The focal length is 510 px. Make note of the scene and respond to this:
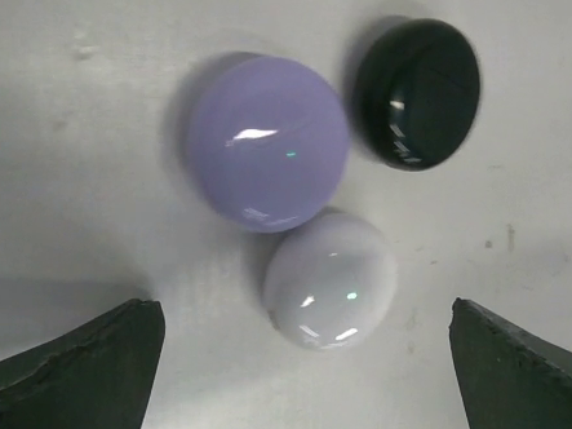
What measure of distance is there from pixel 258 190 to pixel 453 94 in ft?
0.252

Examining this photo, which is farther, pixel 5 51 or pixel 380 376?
pixel 380 376

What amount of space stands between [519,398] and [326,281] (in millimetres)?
78

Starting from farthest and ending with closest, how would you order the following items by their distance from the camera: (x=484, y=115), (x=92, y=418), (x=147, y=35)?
(x=484, y=115) → (x=147, y=35) → (x=92, y=418)

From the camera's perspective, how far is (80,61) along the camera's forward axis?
127 mm

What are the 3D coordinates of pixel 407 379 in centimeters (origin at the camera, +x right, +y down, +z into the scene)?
(5.6, 7.5, 22.6)

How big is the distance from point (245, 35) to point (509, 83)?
122mm

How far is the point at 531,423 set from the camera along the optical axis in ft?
0.292

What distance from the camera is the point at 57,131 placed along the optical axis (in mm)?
128

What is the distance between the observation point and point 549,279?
0.267 m

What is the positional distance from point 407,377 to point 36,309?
160mm

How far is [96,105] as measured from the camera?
0.131 meters

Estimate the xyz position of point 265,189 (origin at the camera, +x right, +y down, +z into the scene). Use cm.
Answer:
(-0.6, -0.7, 14.1)

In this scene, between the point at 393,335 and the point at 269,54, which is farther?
the point at 393,335

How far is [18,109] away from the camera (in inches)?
4.83

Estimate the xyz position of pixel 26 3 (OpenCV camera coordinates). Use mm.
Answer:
(-59, -48, 119)

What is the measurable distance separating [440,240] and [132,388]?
139 millimetres

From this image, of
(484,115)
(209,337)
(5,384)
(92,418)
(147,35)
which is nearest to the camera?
(5,384)

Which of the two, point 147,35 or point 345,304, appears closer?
point 147,35

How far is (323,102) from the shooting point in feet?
0.476

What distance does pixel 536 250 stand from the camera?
0.253 meters

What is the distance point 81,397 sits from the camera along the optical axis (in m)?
0.100

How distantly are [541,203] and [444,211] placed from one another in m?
0.069
